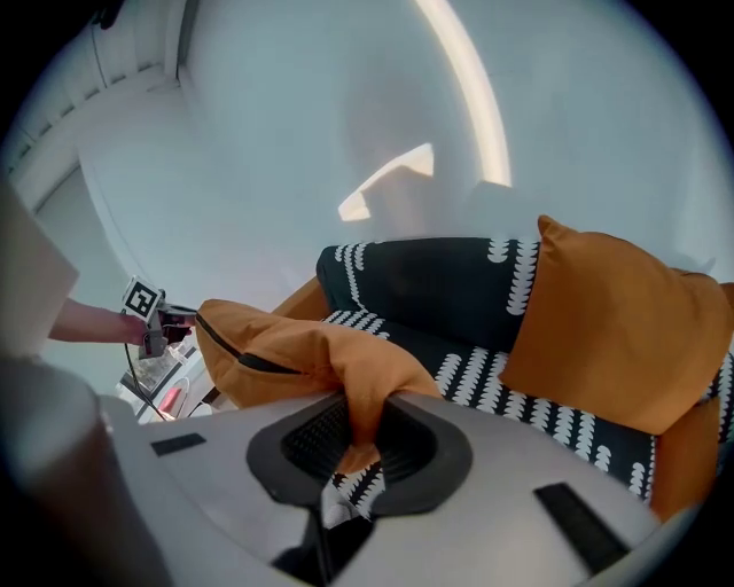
**Question:** Where along the depth axis is the surface at (348, 345), counting from the camera?
**Answer:** roughly 101 millimetres

**Question:** how far is it the surface at (380, 249) to the surface at (410, 310)
**Answer:** roughly 238 millimetres

**Question:** Which of these is closer to the viewer: the surface at (410, 310) or the surface at (498, 398)?
**Answer:** the surface at (498, 398)

